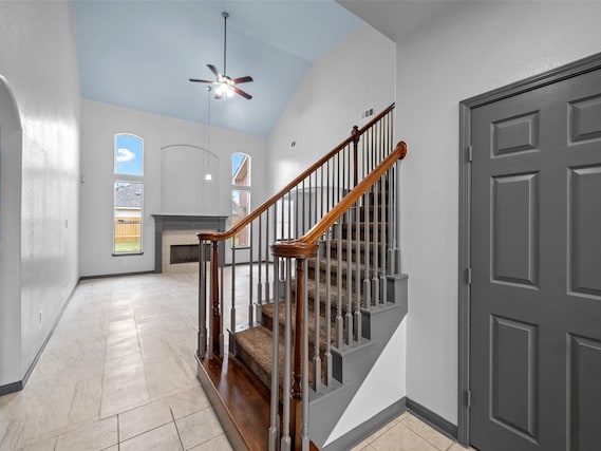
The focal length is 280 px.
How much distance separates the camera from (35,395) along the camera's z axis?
2256 millimetres

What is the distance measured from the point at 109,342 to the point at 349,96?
5.57 meters

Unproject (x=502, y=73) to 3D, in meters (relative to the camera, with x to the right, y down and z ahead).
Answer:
(1.16, -0.87, 1.58)

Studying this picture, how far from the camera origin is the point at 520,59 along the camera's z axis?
1.51 meters

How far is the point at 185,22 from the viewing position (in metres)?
5.58

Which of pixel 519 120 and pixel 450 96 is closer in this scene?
pixel 519 120

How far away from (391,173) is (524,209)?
0.91 metres

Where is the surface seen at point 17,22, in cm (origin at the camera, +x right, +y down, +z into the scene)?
(-201, -145, 213)

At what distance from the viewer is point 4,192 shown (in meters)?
2.30

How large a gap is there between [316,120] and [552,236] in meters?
5.95

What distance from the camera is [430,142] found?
6.35ft

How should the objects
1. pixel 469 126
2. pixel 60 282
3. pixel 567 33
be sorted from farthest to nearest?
1. pixel 60 282
2. pixel 469 126
3. pixel 567 33

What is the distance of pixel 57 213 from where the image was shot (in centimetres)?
385

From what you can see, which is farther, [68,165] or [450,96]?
[68,165]

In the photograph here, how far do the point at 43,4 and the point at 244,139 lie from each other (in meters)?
5.99

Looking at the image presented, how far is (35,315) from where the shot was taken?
2.77 m

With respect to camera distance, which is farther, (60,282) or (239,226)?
(60,282)

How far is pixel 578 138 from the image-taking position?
1.32m

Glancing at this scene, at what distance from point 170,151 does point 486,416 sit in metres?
8.16

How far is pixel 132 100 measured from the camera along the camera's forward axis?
6975 mm

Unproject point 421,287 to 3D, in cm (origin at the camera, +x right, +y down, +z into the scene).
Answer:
(87, 44, 198)

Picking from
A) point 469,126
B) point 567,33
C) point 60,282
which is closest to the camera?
point 567,33

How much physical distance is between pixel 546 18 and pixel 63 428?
369 centimetres
